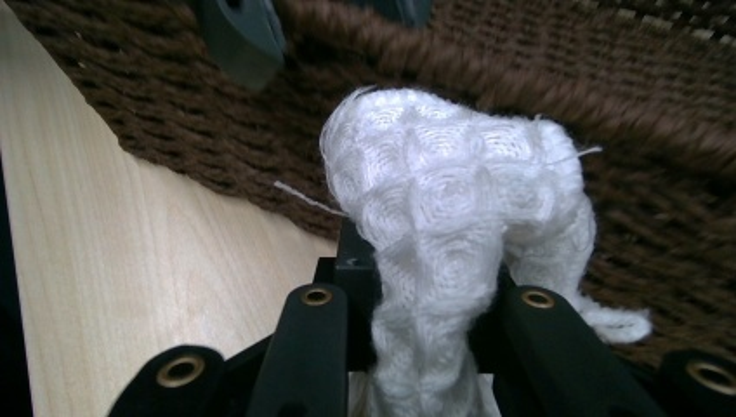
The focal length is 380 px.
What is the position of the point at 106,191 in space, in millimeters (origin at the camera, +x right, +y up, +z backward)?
(-132, 8, -190)

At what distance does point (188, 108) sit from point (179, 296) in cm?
8.4

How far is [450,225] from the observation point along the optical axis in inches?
2.57

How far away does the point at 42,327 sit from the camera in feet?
0.519

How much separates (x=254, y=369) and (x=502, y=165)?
0.056 metres

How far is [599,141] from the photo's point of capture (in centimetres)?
6.8

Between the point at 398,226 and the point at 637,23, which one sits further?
the point at 637,23

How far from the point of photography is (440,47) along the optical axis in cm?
7.5

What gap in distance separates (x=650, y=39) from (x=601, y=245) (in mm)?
257

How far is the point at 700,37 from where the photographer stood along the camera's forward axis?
0.274m

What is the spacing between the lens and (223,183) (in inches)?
7.02

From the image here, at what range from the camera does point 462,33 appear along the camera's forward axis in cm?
26.1

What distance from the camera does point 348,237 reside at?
8.6 cm

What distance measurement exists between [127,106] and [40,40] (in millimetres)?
36

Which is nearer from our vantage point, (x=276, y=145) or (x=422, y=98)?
(x=422, y=98)

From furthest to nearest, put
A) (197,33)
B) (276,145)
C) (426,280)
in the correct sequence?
(276,145) → (197,33) → (426,280)

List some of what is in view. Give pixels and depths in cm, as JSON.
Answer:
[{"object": "white textured cloth", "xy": [452, 216], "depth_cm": 6.5}]

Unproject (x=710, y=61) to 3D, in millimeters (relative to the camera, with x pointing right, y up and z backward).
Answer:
(240, 103, -263)
